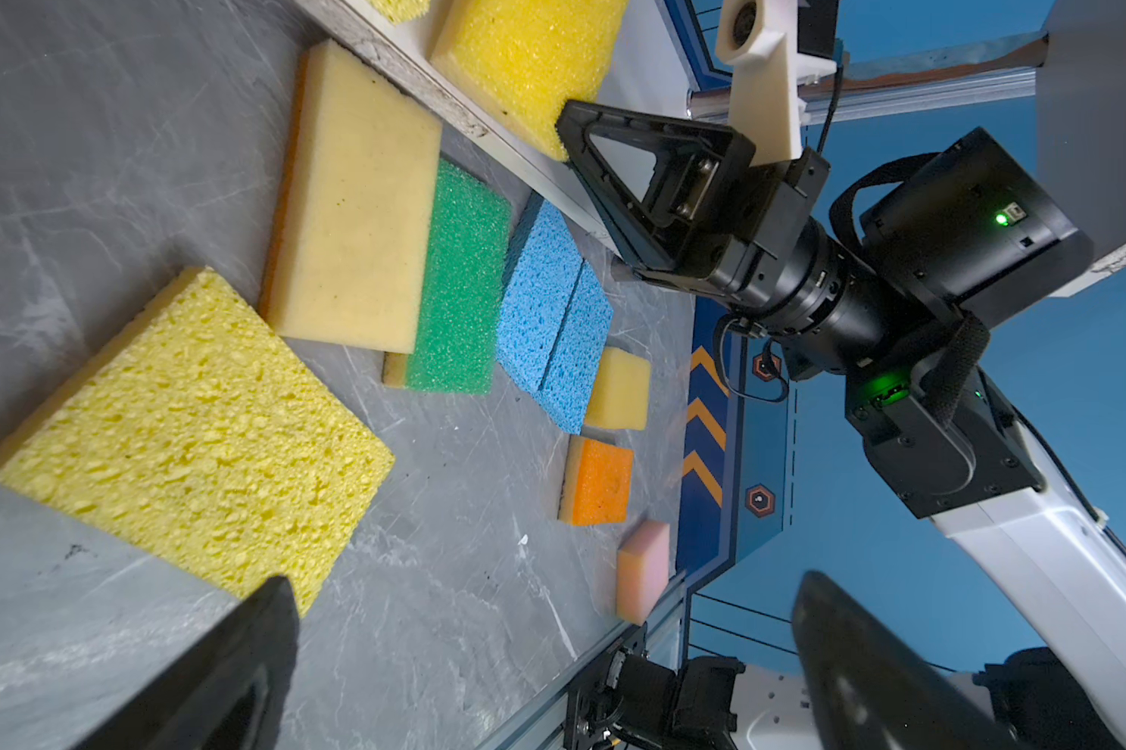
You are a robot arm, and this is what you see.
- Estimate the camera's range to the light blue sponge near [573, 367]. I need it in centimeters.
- I'd say 42.0 cm.
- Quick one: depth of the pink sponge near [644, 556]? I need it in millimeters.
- About 561 mm from the camera.
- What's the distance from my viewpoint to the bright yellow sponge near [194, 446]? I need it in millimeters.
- The camera is 177 mm from the bright yellow sponge near [194, 446].
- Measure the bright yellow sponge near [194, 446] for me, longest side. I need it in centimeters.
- Roughly 12.4 cm at its longest.
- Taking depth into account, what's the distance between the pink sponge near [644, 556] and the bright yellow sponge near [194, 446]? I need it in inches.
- Around 19.4 in.
